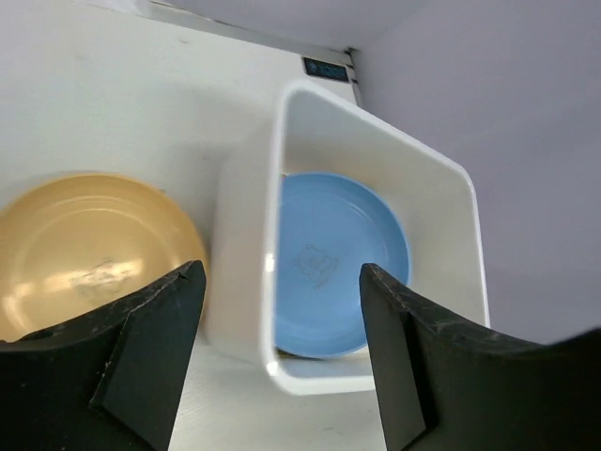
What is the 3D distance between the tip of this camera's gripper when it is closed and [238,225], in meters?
0.191

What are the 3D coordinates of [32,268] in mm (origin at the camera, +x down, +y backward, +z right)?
(34, -319, -229)

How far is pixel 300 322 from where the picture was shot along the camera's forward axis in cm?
38.4

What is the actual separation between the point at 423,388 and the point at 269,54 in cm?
56.6

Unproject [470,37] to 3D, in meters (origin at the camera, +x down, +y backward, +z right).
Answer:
(-0.293, -0.558, 0.272)

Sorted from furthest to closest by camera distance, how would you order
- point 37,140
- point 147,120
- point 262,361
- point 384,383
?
point 147,120 > point 37,140 > point 262,361 > point 384,383

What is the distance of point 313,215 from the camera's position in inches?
16.33

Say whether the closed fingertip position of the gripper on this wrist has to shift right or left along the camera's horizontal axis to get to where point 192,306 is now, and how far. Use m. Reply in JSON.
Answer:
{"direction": "left", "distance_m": 0.031}

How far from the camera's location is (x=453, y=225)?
0.517 meters

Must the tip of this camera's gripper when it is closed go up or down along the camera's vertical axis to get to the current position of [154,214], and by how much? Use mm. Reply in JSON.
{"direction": "up", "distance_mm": 32}

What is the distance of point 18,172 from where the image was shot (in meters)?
0.331

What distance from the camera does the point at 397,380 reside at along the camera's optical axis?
91mm

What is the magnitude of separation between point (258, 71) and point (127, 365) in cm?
51.8

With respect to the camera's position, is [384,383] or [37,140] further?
[37,140]

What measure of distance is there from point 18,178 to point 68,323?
1.053 ft

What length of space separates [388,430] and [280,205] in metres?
0.321

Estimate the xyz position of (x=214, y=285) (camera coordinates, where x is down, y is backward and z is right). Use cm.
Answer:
(5.7, -37.3, -8.0)

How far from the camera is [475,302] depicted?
47.5 centimetres

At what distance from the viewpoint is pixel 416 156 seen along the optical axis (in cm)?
47.1

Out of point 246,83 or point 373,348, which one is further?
point 246,83

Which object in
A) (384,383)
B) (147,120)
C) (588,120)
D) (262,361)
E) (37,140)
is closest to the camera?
(384,383)

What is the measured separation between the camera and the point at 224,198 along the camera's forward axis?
0.386 m

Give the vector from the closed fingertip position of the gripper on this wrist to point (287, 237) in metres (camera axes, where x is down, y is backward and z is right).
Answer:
(-0.008, -0.259, -0.001)

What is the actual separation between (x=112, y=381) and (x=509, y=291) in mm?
618

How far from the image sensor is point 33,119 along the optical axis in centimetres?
34.7

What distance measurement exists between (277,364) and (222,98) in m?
0.357

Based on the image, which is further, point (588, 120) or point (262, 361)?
point (588, 120)
